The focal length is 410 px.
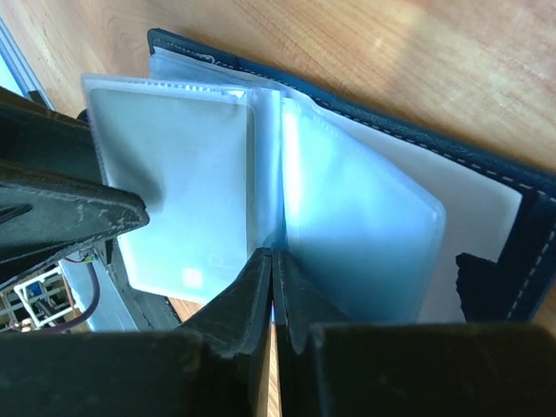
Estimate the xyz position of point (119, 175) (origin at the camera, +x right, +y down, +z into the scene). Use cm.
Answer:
(-5.6, -1.2, 14.2)

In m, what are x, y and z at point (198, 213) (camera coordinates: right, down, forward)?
(-0.028, 0.002, 0.145)

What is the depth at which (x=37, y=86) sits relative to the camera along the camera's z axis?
16.77 inches

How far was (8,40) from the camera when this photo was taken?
46.9 cm

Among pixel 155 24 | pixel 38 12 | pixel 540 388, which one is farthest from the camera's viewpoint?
pixel 38 12

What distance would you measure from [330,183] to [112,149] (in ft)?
0.250

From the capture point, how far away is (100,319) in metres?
0.507

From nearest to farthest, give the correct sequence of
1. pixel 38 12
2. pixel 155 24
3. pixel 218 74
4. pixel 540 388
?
pixel 540 388 → pixel 218 74 → pixel 155 24 → pixel 38 12

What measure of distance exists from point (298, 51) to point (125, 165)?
0.070 metres

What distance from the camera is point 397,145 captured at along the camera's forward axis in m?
0.093

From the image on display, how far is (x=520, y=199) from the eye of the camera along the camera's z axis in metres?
0.075

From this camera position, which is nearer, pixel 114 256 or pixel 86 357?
pixel 86 357

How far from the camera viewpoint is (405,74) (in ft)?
0.291

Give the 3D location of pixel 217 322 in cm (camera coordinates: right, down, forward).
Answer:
(-1.2, 2.2, 8.0)

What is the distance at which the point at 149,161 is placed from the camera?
0.137 metres

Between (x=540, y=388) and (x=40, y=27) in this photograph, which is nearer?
(x=540, y=388)

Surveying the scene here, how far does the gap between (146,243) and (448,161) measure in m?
0.116

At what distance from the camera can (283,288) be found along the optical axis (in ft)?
0.336

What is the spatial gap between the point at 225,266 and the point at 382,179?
0.262ft

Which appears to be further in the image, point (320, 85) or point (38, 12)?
point (38, 12)

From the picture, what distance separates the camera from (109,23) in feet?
0.692

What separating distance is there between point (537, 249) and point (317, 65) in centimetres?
6.7

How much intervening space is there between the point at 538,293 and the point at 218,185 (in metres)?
0.095
